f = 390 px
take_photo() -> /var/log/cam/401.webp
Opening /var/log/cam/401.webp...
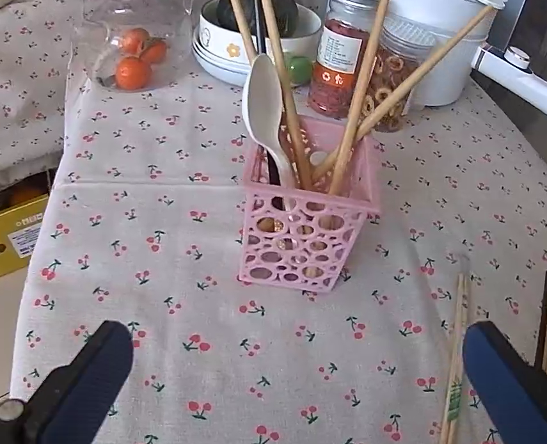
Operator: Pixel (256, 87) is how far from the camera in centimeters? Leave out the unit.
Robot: 21.0
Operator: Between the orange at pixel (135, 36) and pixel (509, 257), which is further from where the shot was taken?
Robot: orange at pixel (135, 36)
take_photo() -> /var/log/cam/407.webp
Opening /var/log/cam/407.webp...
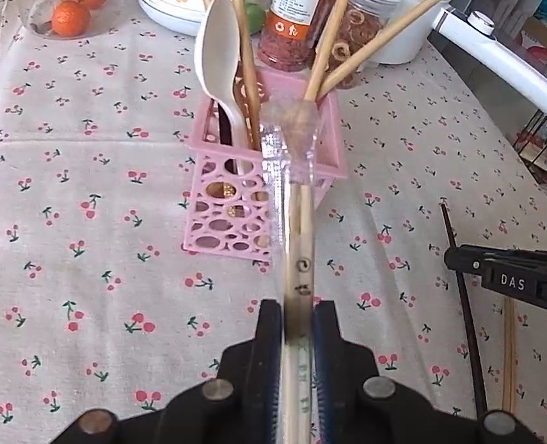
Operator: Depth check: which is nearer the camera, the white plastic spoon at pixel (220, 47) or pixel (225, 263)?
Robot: white plastic spoon at pixel (220, 47)
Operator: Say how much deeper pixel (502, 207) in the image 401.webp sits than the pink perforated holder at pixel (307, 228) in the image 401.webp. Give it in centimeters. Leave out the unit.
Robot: 13.9
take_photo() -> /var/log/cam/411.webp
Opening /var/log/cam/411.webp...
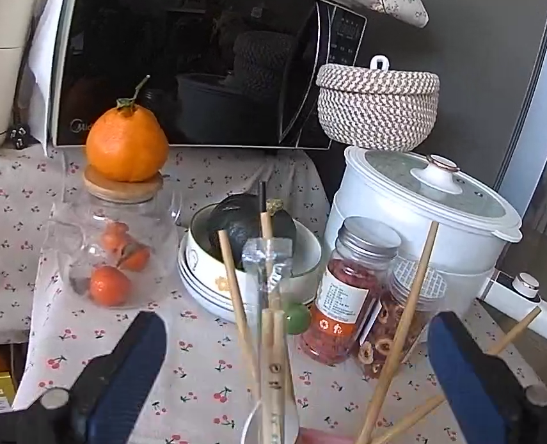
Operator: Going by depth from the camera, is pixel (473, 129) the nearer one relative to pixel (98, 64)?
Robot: no
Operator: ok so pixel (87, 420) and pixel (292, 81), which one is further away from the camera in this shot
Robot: pixel (292, 81)
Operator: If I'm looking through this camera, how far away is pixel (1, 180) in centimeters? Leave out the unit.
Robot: 40.6
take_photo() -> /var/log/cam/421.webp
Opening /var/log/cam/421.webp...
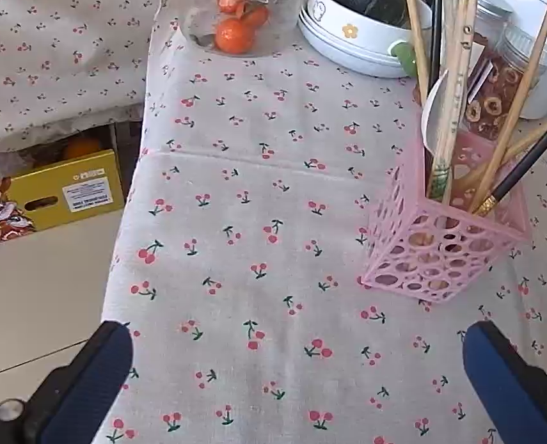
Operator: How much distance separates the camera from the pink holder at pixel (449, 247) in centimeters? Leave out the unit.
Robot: 21.6
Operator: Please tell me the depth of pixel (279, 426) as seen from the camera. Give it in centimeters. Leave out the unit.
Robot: 20.2
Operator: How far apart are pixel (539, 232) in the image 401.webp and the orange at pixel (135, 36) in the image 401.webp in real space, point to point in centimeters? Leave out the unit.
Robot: 49.1
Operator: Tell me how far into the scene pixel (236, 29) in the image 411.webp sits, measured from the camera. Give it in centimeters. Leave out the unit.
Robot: 46.5
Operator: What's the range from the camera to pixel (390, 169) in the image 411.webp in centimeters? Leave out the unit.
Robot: 45.1
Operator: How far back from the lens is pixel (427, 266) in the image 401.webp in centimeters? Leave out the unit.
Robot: 31.0
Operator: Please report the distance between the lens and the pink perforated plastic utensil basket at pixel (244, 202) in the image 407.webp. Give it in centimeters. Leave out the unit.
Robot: 21.0
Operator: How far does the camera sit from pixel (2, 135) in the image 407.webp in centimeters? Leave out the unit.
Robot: 25.2
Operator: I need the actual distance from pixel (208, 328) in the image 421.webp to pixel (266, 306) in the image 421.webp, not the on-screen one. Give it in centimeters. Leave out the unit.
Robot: 4.0
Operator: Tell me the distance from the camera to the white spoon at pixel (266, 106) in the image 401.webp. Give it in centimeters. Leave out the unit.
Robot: 22.0
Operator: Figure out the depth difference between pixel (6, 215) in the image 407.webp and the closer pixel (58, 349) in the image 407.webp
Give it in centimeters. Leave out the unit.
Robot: 3.1
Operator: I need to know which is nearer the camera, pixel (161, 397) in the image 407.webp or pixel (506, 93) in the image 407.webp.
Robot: pixel (161, 397) in the image 407.webp
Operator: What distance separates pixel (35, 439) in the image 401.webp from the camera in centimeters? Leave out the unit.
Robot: 5.9
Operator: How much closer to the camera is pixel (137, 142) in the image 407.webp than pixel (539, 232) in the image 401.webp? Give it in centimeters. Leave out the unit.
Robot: 6.7
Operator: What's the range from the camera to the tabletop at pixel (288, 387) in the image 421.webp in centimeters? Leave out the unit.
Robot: 21.7
